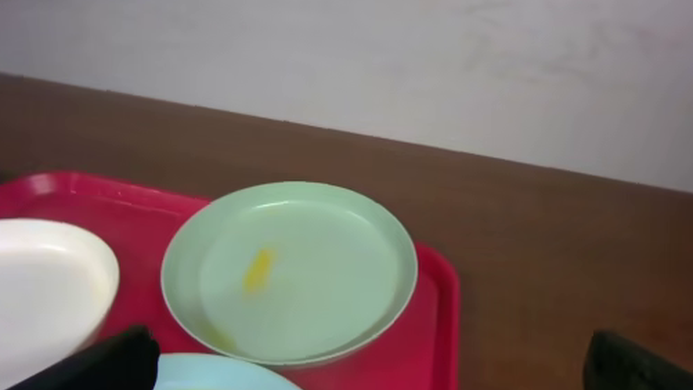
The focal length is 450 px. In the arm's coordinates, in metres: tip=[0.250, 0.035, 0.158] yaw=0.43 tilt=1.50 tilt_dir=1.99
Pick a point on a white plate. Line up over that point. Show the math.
White plate: at (22, 271)
Going straight down, the gripper lands: below the image
Offset right in the image ≈ -0.242 m
Offset up in the image ≈ 0.190 m
Image right, in the arm's axes = (cos(yaw), sin(yaw)) = (cos(0.43), sin(0.43)) = (0.909, 0.417)
Image up, in the arm's axes = (-sin(yaw), cos(yaw)) = (-0.417, 0.909)
Move = offset right * image right + offset up * image up = -0.242 * (0.909, 0.417) + 0.190 * (-0.417, 0.909) = (-0.299, 0.072) m
Goal = tip + move = (0.250, 0.035) + (-0.299, 0.072) = (-0.049, 0.107) m
Distance to move = sqrt((-0.299)^2 + 0.072^2) = 0.308 m
Lined up to begin with (within 0.02 m)? 0.308 >= 0.02, so no
